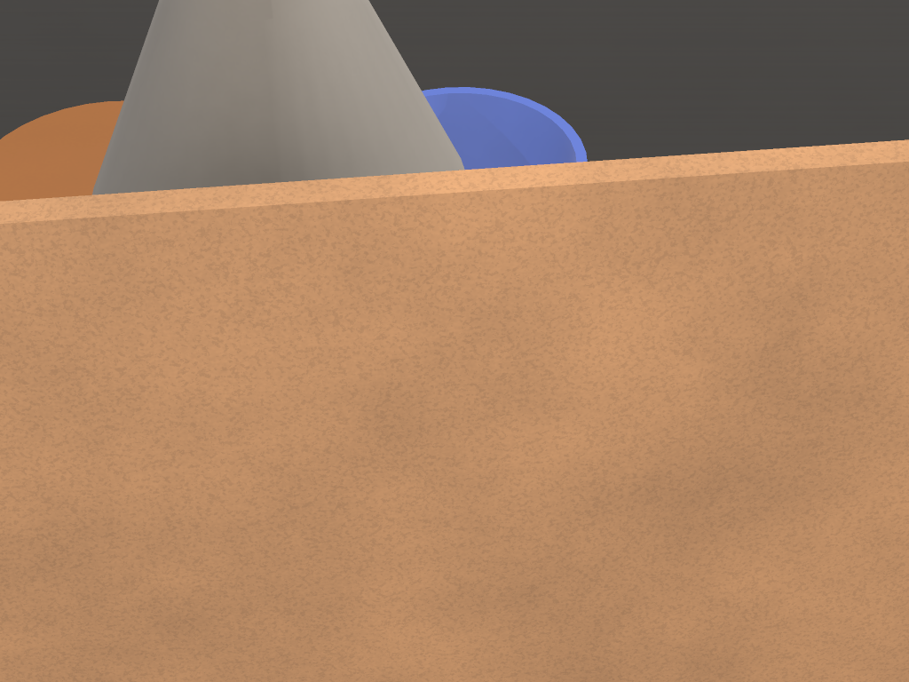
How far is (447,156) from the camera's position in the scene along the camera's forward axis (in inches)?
13.06

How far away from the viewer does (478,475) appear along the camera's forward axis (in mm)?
334

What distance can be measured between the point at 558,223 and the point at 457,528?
0.081 metres

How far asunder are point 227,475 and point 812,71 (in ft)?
2.041

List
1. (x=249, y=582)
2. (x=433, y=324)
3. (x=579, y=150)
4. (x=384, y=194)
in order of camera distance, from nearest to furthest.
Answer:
(x=384, y=194)
(x=433, y=324)
(x=249, y=582)
(x=579, y=150)

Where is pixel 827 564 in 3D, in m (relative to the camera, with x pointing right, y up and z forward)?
(0.081, -0.048, 0.365)

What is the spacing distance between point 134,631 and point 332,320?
9.8cm

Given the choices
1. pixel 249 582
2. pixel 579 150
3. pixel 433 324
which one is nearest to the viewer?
pixel 433 324

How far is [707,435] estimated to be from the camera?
0.333m

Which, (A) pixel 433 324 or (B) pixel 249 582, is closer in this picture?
(A) pixel 433 324

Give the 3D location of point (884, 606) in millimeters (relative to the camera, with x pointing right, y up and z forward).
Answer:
(96, -59, 378)

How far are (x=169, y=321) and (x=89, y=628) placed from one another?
9.0 cm

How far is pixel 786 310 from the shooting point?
0.311 metres

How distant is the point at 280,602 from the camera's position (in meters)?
0.356

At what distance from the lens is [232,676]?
0.372m

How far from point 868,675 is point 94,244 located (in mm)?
216

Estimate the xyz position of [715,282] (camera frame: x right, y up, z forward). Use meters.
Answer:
(0.047, 0.011, 0.305)

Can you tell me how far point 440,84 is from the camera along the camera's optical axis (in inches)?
35.00

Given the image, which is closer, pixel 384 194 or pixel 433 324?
pixel 384 194

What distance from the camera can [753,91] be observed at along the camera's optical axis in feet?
2.916

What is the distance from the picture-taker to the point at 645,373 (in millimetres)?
319

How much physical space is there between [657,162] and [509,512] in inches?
3.45
